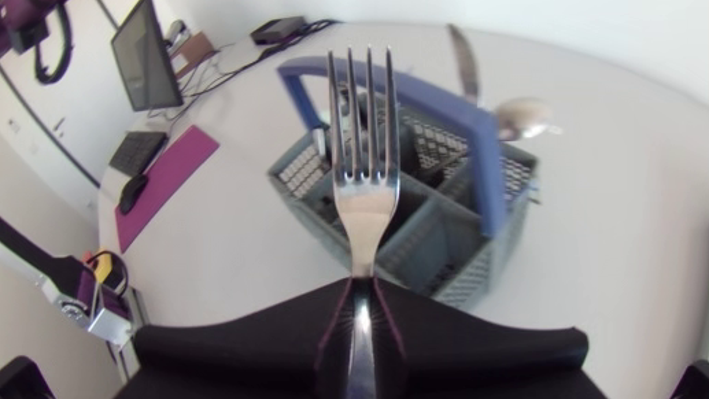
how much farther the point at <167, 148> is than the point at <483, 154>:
64 centimeters
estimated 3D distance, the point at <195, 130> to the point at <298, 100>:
61 centimeters
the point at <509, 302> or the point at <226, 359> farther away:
The point at <509, 302>
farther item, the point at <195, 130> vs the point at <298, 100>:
The point at <195, 130>
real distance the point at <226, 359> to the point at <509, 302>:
29 centimeters
